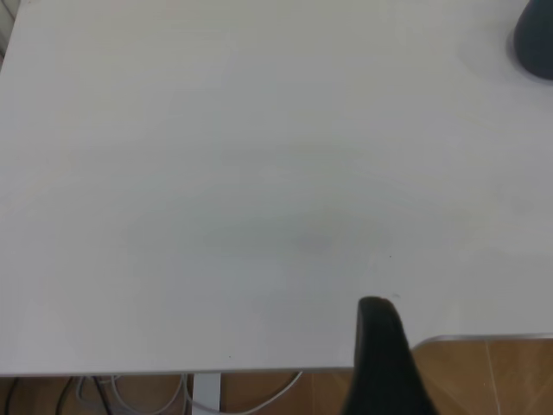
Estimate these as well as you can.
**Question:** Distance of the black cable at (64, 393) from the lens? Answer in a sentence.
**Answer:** From the lens, the black cable at (64, 393) is about 130.8 cm away.

